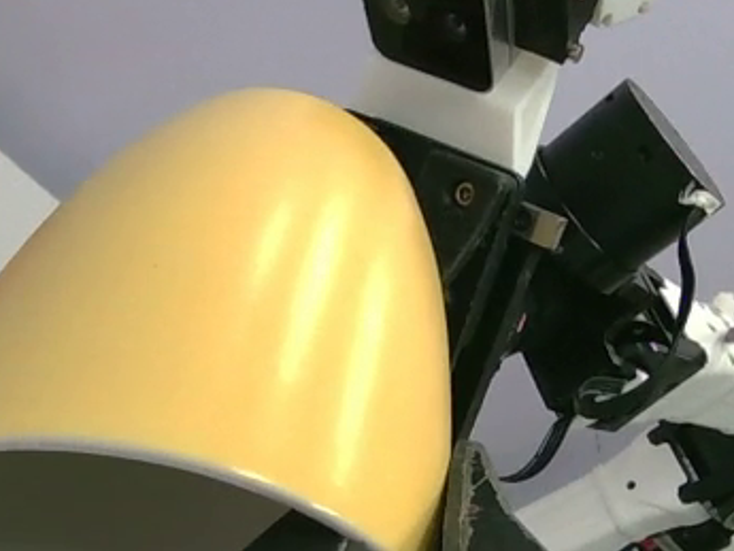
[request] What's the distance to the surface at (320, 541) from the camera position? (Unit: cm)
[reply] 9.3cm
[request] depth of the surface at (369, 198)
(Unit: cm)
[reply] 14.6cm
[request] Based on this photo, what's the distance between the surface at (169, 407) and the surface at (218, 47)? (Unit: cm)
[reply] 72.3cm
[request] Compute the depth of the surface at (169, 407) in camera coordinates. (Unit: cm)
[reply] 9.6cm
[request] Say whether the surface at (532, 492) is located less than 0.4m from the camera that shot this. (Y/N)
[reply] N
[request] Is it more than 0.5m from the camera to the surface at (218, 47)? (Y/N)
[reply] Y
